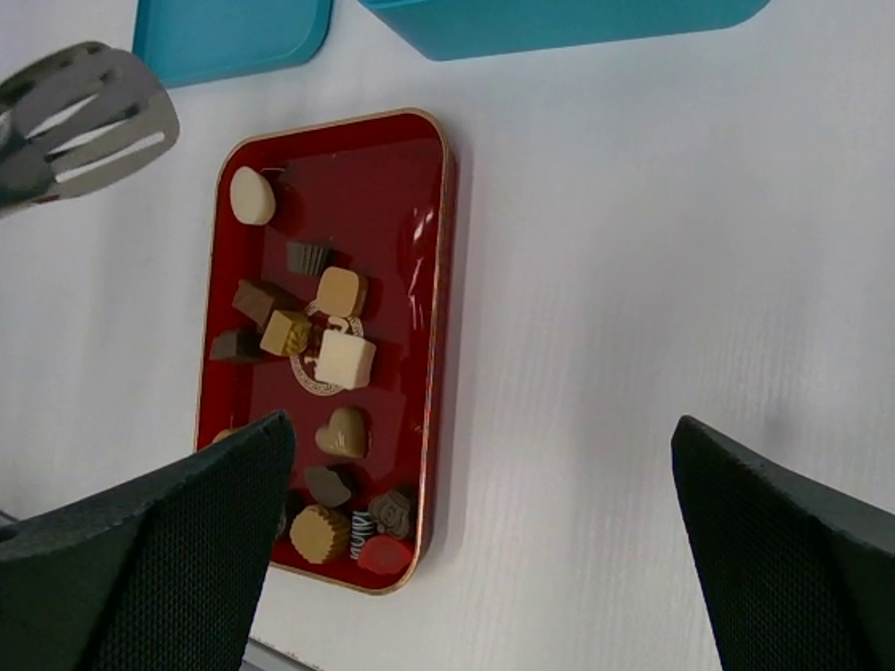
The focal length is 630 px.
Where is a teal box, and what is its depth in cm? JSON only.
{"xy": [477, 12], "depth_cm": 27.0}
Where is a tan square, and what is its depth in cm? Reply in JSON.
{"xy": [341, 287], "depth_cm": 33.2}
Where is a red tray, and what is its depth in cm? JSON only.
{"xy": [364, 186], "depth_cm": 34.4}
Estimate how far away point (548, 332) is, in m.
0.29
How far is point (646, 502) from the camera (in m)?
0.26
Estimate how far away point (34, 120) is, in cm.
22.3
